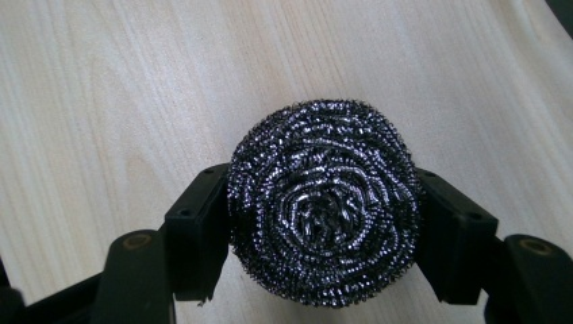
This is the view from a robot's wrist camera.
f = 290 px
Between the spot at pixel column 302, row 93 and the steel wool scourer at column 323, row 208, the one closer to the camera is the steel wool scourer at column 323, row 208.
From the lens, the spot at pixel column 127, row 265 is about 58 mm away.
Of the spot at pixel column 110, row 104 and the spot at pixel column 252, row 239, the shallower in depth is the spot at pixel column 252, row 239.
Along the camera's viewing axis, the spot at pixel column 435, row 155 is 110 mm out.
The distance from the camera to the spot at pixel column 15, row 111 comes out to 123 mm.
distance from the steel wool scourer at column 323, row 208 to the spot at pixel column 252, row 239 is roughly 18 mm
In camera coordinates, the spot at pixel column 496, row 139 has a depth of 108 mm.
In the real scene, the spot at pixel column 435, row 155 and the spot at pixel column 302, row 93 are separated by 56 mm, point to point.
